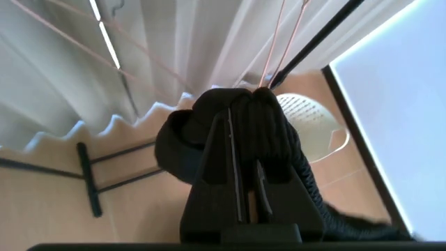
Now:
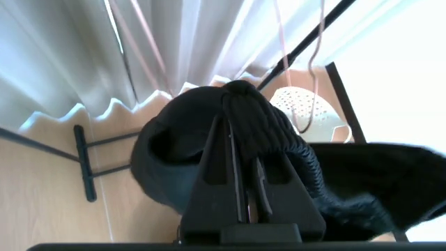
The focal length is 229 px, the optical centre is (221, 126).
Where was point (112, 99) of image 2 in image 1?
[113, 115]
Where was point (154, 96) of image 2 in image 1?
[154, 109]
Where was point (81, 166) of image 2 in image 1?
[86, 183]
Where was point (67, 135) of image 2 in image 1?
[71, 153]
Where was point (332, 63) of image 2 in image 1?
[327, 66]
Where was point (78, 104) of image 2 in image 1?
[79, 121]
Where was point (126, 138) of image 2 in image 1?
[129, 152]
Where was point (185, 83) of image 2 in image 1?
[183, 94]
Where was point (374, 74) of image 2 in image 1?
[370, 74]
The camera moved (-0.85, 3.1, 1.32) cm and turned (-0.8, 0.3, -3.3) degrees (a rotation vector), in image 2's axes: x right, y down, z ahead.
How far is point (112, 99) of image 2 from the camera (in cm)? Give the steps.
In image 1: (113, 115)
Lens distortion: small
Corrected for the turn = (113, 115) rotated by (0.8, -0.3, 3.3) degrees = (112, 106)
Shift in y = 106 − 99 = 7 px, too small to triangulate
Estimated depth ≈ 130.8 cm
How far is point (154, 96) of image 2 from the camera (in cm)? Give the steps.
In image 1: (154, 109)
Lens distortion: small
Corrected for the turn = (154, 109) rotated by (0.8, -0.3, 3.3) degrees = (154, 102)
Shift in y = 102 − 96 = 6 px, too small to triangulate
Estimated depth ≈ 139.8 cm
